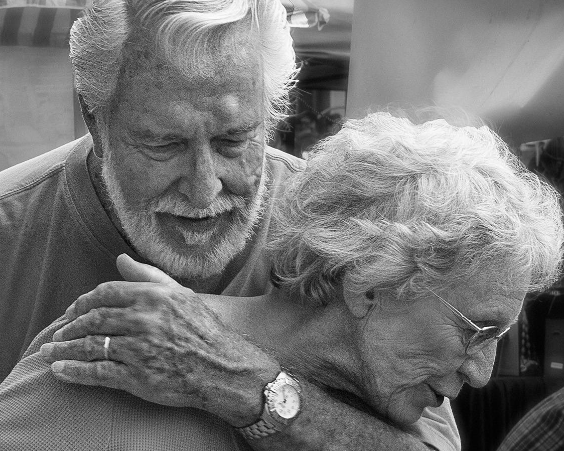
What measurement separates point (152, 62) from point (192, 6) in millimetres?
118

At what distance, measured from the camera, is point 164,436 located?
1403 mm

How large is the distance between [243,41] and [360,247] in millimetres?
430

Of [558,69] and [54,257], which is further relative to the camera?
[558,69]

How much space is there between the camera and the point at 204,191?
1.63 metres

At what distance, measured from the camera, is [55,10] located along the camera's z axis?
4036mm

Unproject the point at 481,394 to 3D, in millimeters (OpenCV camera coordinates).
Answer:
(888, 754, 4230)

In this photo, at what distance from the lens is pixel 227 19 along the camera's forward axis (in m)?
1.61

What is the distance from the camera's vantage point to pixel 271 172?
200 centimetres

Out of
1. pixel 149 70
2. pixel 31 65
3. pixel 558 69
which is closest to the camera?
pixel 149 70

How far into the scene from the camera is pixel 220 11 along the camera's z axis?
5.29 feet

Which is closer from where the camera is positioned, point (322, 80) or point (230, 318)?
point (230, 318)

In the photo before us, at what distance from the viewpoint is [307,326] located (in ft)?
5.16

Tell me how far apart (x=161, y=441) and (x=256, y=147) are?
1.84 ft

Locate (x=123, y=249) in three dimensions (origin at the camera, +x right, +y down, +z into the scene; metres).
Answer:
(-0.30, 0.04, 1.77)

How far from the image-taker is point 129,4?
65.7 inches

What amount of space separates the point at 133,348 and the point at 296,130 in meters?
5.66

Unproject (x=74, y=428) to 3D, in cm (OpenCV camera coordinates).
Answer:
(-30, 29, 135)

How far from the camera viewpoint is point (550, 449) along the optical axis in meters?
3.18

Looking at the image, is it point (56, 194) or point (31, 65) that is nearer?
point (56, 194)

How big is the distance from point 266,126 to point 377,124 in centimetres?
22

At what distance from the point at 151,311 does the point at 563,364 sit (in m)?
3.75

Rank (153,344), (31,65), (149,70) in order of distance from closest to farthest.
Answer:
(153,344) < (149,70) < (31,65)
